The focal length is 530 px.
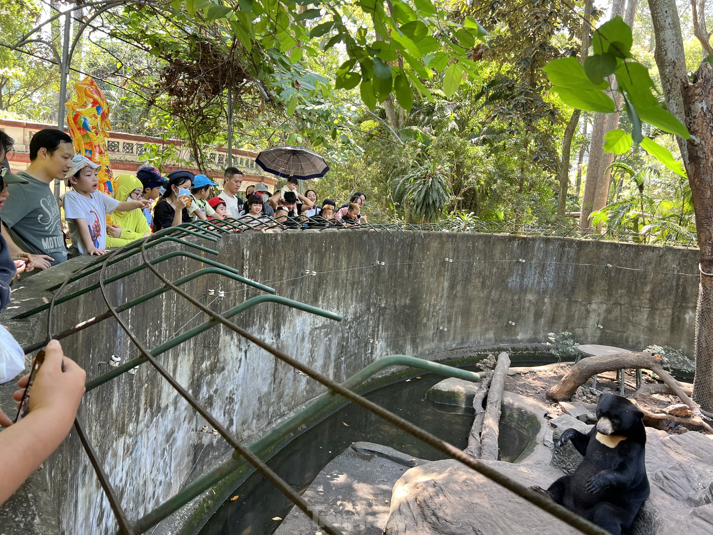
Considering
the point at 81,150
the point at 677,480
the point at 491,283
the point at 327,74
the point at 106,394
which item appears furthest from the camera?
the point at 327,74

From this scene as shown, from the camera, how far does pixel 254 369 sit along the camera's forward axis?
5460 mm

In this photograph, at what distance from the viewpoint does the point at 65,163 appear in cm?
290

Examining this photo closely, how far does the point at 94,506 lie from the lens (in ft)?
8.79

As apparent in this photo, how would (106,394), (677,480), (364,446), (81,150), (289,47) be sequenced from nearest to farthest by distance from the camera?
(289,47) → (106,394) → (677,480) → (81,150) → (364,446)

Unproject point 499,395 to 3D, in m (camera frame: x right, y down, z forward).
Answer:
(1.94, 1.74, 7.19)

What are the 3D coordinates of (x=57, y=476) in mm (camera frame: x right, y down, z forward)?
(-946, 660, 1677)

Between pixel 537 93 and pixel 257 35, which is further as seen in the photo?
pixel 537 93

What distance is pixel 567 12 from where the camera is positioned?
11.5m

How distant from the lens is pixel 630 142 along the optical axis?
1.06 meters

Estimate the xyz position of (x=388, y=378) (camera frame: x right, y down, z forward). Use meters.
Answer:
(0.50, 1.74, 8.33)

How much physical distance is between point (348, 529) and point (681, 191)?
1168cm

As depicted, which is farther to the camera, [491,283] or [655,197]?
[655,197]

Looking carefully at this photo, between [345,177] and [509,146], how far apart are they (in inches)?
178

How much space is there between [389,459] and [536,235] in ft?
23.1

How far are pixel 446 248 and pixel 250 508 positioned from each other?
603 centimetres

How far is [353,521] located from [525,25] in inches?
459

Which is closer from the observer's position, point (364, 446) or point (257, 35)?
point (257, 35)

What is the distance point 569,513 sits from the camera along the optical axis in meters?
0.53

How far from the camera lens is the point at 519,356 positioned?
1061 cm

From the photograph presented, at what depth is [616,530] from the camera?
3.36 meters

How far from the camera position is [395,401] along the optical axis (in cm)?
770

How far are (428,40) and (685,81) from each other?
17.8 ft
